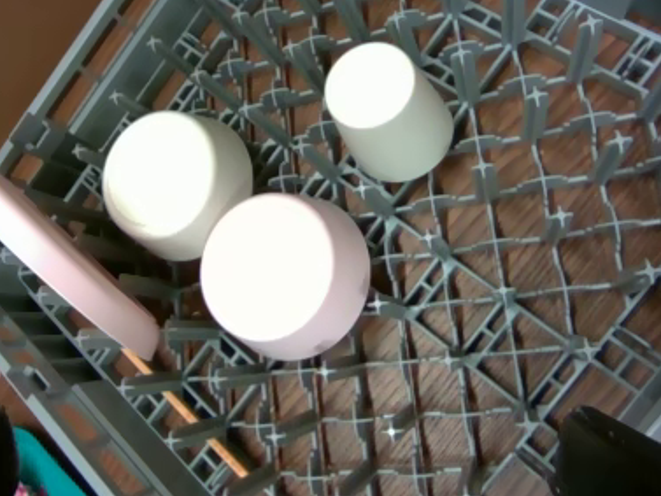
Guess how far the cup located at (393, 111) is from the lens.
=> Approx. 13.3 inches.
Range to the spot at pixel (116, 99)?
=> Approx. 17.6 inches.
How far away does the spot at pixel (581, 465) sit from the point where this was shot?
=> Approx. 3.6 inches.
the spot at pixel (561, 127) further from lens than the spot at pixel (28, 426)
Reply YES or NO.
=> NO.
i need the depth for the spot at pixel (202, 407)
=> Approx. 18.0 inches.
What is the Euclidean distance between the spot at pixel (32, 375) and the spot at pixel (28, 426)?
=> Approx. 4.6 inches.
